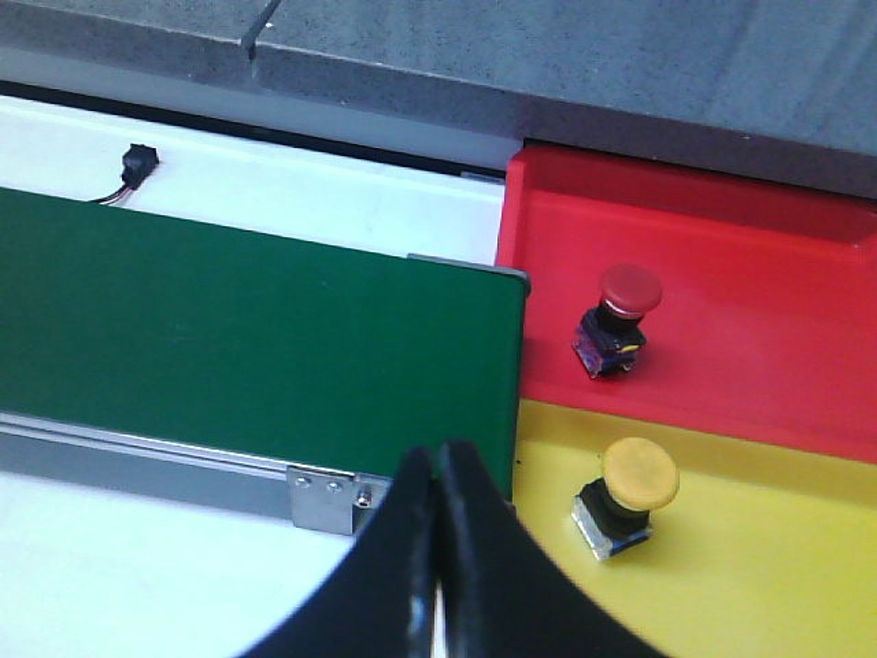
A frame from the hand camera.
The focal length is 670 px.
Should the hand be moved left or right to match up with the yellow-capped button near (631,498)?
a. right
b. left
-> a.
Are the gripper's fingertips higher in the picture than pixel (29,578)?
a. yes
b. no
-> a.
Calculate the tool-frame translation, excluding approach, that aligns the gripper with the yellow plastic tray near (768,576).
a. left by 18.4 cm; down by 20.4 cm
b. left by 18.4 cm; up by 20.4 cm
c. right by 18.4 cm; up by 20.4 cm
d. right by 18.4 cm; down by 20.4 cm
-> d.
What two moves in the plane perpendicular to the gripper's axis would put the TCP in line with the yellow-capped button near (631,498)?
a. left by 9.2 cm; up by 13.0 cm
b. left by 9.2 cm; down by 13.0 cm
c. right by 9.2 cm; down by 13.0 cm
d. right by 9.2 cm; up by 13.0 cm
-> c.
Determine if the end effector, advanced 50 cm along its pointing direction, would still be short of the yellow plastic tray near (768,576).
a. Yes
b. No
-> b.
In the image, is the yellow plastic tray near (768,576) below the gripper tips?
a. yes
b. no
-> a.
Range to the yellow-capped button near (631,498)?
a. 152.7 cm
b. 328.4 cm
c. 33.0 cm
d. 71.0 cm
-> c.
